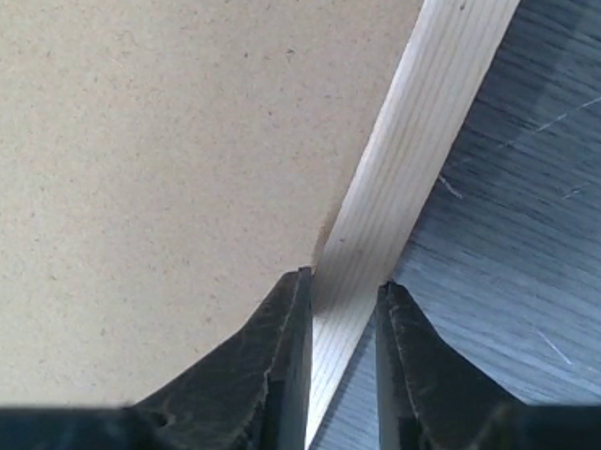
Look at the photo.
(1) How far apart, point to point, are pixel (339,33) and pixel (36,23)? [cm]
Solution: 7.4
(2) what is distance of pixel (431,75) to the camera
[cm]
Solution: 13.2
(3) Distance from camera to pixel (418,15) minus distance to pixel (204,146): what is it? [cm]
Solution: -3.6
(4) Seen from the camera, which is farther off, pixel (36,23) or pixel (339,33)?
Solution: pixel (36,23)
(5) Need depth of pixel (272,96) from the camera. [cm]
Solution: 15.6
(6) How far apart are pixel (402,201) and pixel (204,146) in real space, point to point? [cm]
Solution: 5.0
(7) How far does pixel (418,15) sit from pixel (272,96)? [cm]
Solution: 4.0
